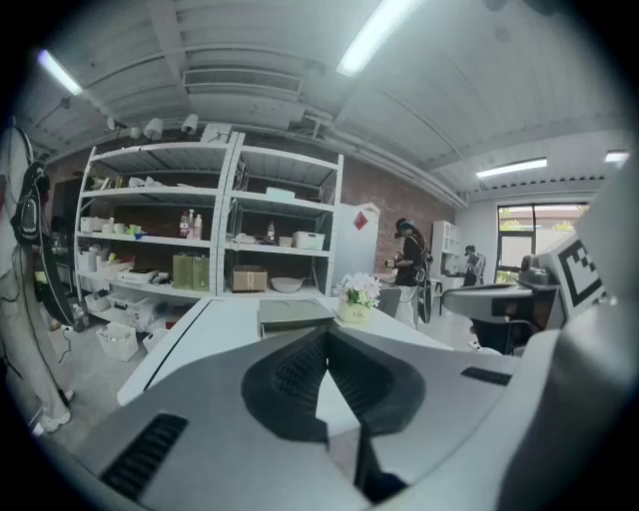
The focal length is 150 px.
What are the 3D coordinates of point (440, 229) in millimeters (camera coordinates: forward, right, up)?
(2599, 2460, 539)

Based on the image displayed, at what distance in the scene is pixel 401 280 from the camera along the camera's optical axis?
1597 millimetres

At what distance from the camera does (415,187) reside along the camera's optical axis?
8.415 ft

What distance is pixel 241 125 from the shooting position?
54.11 inches

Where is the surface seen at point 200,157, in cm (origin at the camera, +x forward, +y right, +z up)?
(107.1, -116.7, 95.1)

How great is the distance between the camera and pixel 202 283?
105.3cm

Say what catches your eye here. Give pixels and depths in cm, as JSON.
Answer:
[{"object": "box", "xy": [293, 315], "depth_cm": 45.7}]

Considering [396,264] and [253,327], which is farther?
[396,264]

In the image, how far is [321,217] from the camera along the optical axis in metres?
1.749

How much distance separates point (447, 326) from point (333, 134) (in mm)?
3295

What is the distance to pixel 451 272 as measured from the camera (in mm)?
2862

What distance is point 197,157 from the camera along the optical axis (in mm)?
1057

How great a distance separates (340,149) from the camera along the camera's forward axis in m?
1.894

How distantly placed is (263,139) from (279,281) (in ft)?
6.064

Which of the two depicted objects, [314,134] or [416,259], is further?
[314,134]

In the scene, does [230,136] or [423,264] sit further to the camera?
[423,264]

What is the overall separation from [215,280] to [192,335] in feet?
2.872

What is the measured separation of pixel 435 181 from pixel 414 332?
2.969 metres
